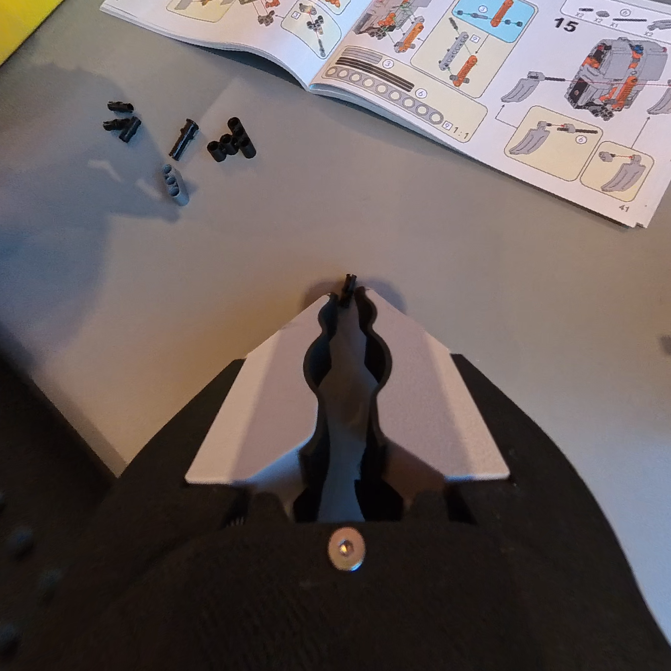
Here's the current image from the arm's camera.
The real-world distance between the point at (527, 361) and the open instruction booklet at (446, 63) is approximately 160 millimetres.
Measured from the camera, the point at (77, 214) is 195 millimetres away.
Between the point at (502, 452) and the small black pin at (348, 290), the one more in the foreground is the point at (502, 452).
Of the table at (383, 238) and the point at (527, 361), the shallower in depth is the point at (527, 361).
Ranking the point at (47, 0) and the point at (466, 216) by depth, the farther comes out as the point at (47, 0).
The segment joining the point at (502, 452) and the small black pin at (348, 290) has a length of 101 millimetres.
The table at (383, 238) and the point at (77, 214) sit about 180 millimetres from each other.
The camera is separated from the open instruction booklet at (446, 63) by 163 millimetres.
